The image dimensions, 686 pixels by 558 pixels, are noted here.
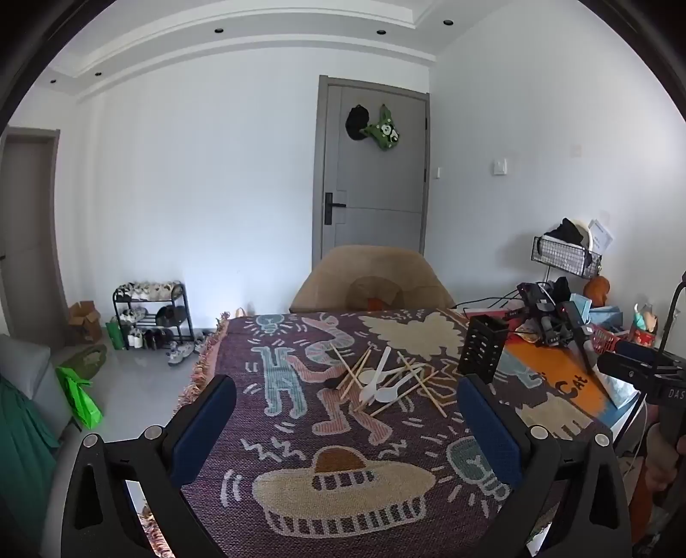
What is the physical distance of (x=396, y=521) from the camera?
212 millimetres

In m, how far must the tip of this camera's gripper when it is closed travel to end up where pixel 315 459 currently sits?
0.25

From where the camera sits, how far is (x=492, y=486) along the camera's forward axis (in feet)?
0.79

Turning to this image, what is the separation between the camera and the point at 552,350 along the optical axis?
56.1 centimetres

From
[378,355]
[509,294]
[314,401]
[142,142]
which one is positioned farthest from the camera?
[142,142]

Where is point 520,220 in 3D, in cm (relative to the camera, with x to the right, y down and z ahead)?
(81.5, -36.3, 99.1)

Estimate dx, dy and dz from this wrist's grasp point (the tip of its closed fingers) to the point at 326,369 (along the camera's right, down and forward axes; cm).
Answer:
(-3.5, 10.2, 36.9)

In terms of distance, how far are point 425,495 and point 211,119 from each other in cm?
216.2

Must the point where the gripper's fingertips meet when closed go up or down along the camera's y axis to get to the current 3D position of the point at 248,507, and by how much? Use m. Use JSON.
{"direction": "down", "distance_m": 0.206}

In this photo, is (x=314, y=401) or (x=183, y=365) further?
(x=183, y=365)

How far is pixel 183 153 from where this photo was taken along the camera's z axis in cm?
142.7

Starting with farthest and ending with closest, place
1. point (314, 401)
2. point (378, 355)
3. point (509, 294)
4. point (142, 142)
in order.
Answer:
1. point (142, 142)
2. point (509, 294)
3. point (378, 355)
4. point (314, 401)

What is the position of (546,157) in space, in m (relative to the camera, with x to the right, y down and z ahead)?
(0.853, -0.597, 0.750)

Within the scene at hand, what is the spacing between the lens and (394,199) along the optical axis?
6.084 ft

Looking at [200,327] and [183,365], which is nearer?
[183,365]

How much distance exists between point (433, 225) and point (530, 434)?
195.7 cm

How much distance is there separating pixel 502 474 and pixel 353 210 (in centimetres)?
189.9

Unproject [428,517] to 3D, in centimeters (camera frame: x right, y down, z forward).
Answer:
(9.6, 25.1, 21.3)

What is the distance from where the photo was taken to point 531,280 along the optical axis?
0.96 meters

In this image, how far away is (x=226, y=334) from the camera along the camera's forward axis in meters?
0.60

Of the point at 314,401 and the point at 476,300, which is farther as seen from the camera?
the point at 476,300

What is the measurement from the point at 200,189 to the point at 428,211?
171.1cm

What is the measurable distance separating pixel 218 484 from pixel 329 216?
1773mm

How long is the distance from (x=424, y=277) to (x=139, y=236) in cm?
203.5

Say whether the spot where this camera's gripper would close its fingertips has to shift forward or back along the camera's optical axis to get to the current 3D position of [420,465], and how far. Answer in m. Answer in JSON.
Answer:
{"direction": "forward", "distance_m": 0.161}

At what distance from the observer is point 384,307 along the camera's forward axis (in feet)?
3.12

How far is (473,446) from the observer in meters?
0.31
